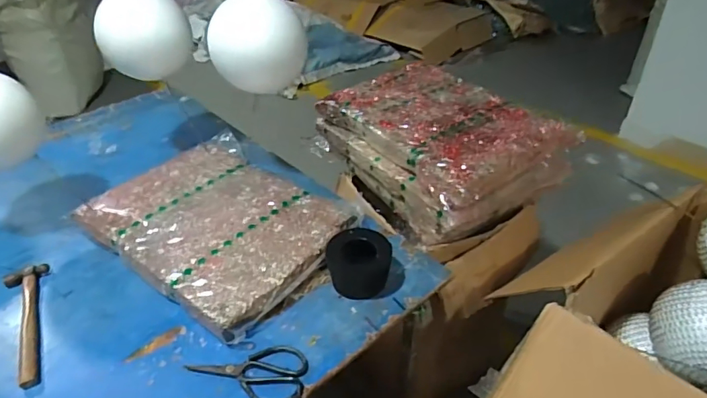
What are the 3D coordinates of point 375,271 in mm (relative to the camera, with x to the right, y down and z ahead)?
(39, 130, 854)

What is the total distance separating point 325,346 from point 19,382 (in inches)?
18.86

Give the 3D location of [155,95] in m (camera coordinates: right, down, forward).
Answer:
(-0.687, -0.360, 1.662)

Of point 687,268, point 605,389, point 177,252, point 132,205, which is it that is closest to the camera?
point 605,389

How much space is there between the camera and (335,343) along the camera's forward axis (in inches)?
31.23

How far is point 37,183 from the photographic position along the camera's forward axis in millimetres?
1235

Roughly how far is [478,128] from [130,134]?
99.5cm

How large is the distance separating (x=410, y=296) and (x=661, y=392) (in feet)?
1.33

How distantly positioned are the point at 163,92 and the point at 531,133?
1243mm

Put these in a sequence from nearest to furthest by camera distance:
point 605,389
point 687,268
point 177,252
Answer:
point 605,389, point 177,252, point 687,268

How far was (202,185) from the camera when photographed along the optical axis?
108.6cm

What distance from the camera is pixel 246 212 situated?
1.00 metres

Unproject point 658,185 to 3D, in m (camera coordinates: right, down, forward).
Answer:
(1.568, -0.071, 2.462)

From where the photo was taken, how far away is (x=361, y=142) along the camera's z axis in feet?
3.90

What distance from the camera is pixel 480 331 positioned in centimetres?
141.0

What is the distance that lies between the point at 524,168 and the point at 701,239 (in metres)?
0.44

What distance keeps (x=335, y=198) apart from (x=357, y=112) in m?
0.25

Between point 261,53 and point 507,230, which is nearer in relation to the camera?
point 261,53

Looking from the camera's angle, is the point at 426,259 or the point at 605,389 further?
the point at 426,259

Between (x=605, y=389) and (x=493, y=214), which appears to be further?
(x=493, y=214)

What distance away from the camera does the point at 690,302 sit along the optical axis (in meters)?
0.96

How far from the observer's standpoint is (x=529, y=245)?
1181 millimetres

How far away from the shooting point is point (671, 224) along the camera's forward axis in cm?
106.5
